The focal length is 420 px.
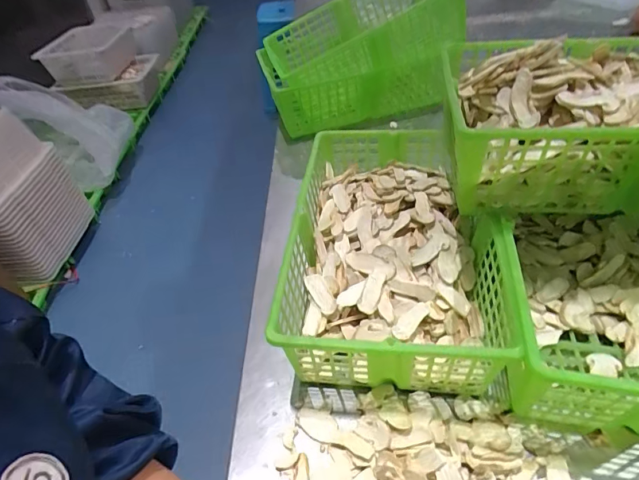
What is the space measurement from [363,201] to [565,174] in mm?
217

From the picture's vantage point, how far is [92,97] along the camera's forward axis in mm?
2393

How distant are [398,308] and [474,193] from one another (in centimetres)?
13.9

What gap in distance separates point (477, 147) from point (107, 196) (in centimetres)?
201.5

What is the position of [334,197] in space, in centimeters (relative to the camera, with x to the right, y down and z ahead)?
(1.9, -5.5, 53.5)

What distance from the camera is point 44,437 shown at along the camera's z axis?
7.69 inches

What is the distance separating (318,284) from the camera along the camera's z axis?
0.461 metres

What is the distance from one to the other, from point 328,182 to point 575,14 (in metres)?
1.061

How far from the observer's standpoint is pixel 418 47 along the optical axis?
72.9 cm

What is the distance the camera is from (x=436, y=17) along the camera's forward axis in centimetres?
69.6

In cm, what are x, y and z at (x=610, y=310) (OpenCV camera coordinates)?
(31.1, 7.5, 44.7)

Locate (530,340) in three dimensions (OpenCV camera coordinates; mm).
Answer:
(163, 78, 322)

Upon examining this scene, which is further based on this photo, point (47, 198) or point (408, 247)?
point (47, 198)

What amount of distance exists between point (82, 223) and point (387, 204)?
165.4 centimetres

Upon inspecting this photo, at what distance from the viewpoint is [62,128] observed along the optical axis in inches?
76.98

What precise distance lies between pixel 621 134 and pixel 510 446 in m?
0.279

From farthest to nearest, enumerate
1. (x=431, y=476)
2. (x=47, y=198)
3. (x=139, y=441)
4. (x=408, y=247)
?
(x=47, y=198) → (x=408, y=247) → (x=431, y=476) → (x=139, y=441)

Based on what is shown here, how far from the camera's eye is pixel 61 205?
1635 mm

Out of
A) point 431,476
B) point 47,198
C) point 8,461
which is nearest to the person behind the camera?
point 8,461

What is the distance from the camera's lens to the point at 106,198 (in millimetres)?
2017

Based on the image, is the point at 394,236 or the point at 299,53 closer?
the point at 394,236

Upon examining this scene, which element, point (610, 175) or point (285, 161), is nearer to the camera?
point (610, 175)

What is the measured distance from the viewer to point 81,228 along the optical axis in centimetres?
174.8
